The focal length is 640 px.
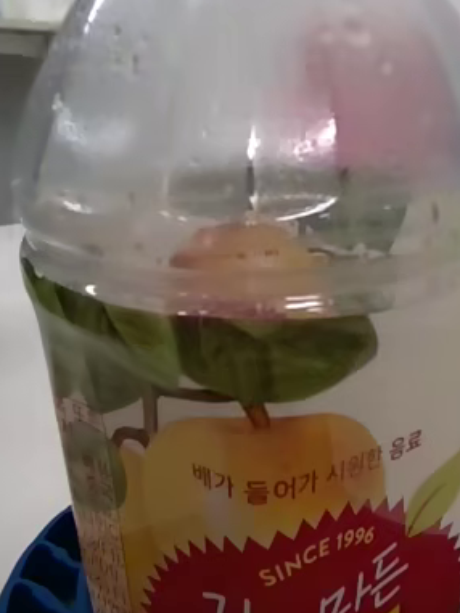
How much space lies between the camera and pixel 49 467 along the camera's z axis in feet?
1.08

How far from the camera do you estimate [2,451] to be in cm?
34.5

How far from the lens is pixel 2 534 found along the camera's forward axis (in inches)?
11.06

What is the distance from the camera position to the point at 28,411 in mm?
388

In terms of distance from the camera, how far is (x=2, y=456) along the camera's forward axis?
1.119ft

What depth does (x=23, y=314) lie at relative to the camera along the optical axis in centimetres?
55.3
